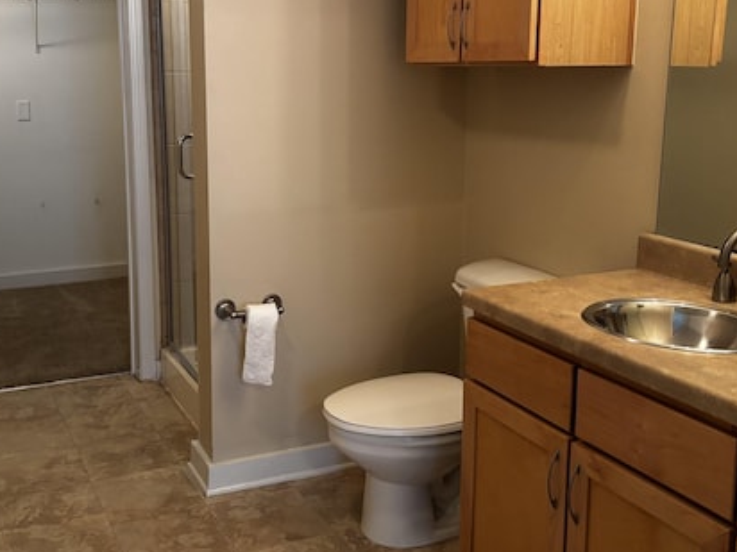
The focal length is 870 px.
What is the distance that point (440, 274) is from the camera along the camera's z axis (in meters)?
3.13

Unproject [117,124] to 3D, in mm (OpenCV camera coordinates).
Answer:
(-1625, -982, 5442)

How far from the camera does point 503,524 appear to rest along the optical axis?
2100 millimetres

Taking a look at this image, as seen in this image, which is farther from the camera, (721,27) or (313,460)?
(313,460)

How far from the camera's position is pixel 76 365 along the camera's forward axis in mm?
4037

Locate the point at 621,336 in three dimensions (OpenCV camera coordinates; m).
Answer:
(0.50, 0.12, 1.79)

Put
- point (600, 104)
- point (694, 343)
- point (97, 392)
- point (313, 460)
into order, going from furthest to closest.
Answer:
1. point (97, 392)
2. point (313, 460)
3. point (600, 104)
4. point (694, 343)

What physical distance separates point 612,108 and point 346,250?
38.6 inches

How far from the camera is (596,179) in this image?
2.51 metres

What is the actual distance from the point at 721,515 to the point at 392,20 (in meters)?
1.87

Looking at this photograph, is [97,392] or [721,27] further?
[97,392]

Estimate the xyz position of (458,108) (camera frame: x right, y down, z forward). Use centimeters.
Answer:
(31, -58, 302)

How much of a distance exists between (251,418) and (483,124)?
1265 mm

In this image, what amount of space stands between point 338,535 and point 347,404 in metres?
0.42

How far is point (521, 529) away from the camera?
80.3 inches

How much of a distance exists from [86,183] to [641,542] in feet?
15.0

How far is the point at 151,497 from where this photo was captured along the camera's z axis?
9.36 feet

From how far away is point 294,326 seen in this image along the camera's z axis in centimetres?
290

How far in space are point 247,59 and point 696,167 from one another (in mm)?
1308

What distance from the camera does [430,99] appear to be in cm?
296

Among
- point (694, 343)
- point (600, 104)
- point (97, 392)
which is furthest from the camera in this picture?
point (97, 392)

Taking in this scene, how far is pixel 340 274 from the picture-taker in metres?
2.94

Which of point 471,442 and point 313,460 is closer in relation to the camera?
point 471,442
